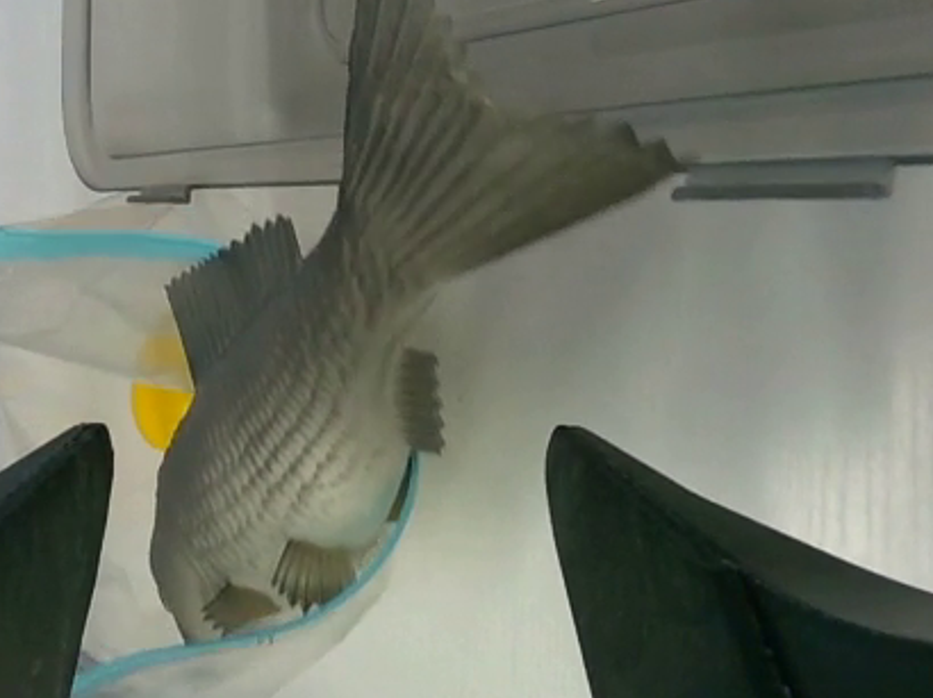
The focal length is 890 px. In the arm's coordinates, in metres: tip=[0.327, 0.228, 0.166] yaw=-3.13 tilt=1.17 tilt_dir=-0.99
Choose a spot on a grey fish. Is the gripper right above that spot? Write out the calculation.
Grey fish: pixel (308, 401)
Where the gripper would land: (775, 400)
Offset right in the picture ≈ -0.017 m
Offset up in the picture ≈ 0.006 m
Picture right, in the arm's axes = (cos(yaw), sin(yaw)) = (cos(-3.13), sin(-3.13)) = (-1.000, -0.012)
Picture up, in the arm's axes = (-sin(yaw), cos(yaw)) = (0.012, -1.000)
Move = offset right × picture right + offset up × picture up = -0.017 × (-1.000, -0.012) + 0.006 × (0.012, -1.000) = (0.017, -0.006) m
Target = tip + move = (0.327, 0.228) + (0.017, -0.006) = (0.344, 0.222) m
Length of the move = √(0.017² + (-0.006)²) = 0.018 m
Lined up (within 0.02 m)? 0.018 < 0.02, so yes
